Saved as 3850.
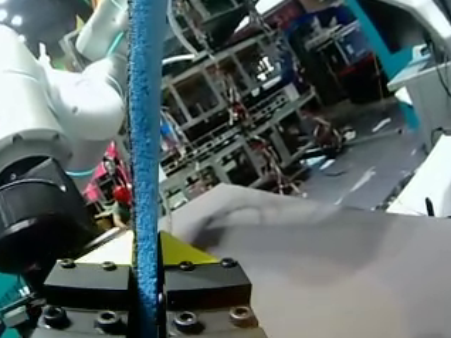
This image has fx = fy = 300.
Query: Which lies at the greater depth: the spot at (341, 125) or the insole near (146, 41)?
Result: Out of the spot at (341, 125) and the insole near (146, 41), the one further from the camera is the spot at (341, 125).
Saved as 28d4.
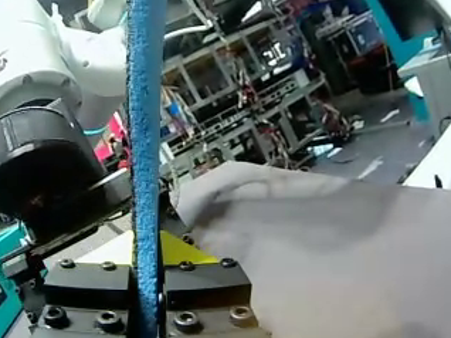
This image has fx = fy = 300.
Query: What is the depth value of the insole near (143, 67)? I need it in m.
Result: The range from the camera to the insole near (143, 67) is 0.07 m.
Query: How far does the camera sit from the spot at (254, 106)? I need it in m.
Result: The camera depth at the spot at (254, 106) is 2.52 m.
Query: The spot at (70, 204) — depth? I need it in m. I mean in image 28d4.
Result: Measured from the camera, the spot at (70, 204) is 0.18 m away.
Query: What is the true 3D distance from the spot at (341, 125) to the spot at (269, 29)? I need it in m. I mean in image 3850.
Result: The Euclidean distance from the spot at (341, 125) to the spot at (269, 29) measures 1.74 m.
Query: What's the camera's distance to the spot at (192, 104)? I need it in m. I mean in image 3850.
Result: From where the picture was taken, the spot at (192, 104) is about 2.45 m away.
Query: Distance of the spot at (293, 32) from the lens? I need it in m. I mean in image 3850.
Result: The camera is separated from the spot at (293, 32) by 4.80 m.
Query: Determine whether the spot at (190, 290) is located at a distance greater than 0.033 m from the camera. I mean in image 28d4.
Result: yes
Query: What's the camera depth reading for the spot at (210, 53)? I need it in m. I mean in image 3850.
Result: Along the camera's viewing axis, the spot at (210, 53) is 2.42 m out.
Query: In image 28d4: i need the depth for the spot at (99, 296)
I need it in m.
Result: The picture puts the spot at (99, 296) at a depth of 0.07 m.
